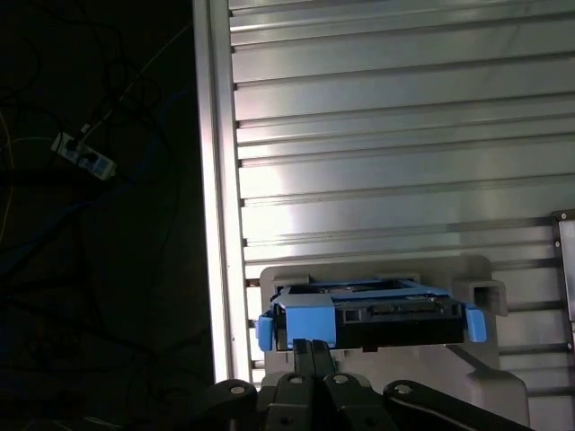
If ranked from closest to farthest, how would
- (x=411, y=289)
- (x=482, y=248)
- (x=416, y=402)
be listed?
(x=416, y=402), (x=411, y=289), (x=482, y=248)

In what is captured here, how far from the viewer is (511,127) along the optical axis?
1.120ft

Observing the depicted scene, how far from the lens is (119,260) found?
1.20 metres

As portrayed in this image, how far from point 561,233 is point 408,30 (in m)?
0.24

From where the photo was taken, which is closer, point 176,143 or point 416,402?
point 416,402

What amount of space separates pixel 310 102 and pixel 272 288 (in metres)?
0.19

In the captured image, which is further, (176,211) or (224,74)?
(176,211)

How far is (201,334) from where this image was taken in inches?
46.41

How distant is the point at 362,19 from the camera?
14.01 inches

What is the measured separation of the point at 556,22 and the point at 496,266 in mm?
245

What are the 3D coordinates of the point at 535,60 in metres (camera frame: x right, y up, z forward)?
(0.243, 0.156, 0.343)

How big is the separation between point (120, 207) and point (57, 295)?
1.225 feet

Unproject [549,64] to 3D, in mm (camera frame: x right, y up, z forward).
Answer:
(255, 152, 342)

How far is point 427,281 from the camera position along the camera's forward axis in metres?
0.33

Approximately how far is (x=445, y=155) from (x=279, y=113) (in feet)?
0.55

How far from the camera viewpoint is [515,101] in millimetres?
342

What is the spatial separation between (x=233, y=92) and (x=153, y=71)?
103.8cm

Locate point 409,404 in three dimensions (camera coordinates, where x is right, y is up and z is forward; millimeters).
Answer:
(34, -52, 99)

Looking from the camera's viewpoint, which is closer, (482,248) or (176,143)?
(482,248)

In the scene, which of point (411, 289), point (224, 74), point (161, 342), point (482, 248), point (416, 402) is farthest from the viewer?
point (161, 342)

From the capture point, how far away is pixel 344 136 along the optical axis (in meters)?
0.35

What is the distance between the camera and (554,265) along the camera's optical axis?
1.088 feet

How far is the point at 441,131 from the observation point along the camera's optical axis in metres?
0.34
